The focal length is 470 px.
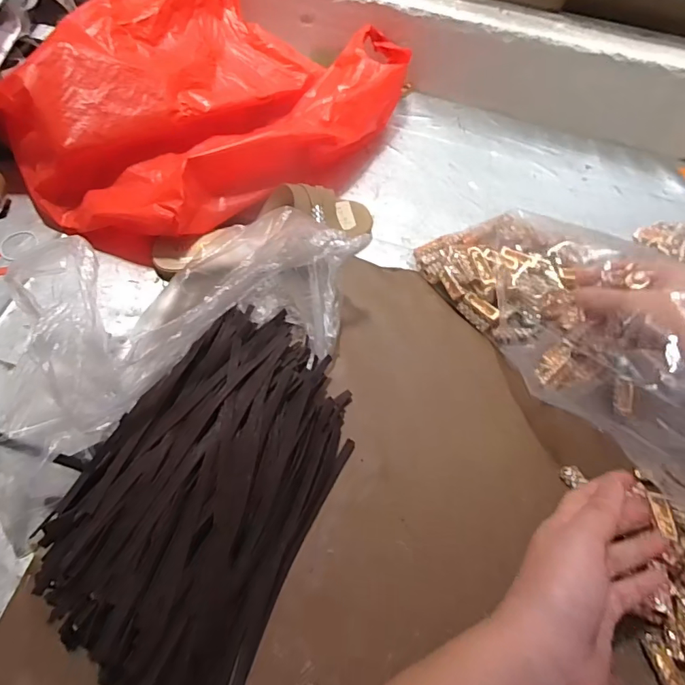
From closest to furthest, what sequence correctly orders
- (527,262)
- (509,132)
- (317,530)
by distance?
(317,530), (527,262), (509,132)

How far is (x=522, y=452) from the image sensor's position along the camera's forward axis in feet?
1.506

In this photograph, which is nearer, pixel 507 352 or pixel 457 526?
pixel 457 526

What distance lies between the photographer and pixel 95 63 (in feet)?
1.408

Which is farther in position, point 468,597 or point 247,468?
point 468,597

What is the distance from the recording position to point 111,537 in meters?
0.321

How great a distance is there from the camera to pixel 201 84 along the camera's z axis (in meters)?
0.513

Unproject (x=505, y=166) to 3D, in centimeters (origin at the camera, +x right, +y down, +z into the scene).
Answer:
(21.4, -23.9, 63.8)

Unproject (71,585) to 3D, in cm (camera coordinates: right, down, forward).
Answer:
(-17.7, 15.4, 31.1)

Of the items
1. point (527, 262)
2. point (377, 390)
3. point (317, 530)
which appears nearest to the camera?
point (317, 530)

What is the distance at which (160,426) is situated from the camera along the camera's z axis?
0.363m

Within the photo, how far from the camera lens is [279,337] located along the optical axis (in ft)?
1.391

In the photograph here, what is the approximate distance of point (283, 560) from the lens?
0.375 m

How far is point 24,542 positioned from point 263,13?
70.3 cm

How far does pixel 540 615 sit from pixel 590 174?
0.567m

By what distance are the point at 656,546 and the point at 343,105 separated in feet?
1.571

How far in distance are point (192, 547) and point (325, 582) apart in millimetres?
110

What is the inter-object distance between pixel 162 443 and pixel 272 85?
455 millimetres

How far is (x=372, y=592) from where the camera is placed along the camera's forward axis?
0.388 m

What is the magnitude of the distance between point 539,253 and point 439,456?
0.248 m

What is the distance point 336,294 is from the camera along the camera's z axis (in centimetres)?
45.7

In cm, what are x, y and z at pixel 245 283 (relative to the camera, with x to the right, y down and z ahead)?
(-7.8, -4.9, 36.8)
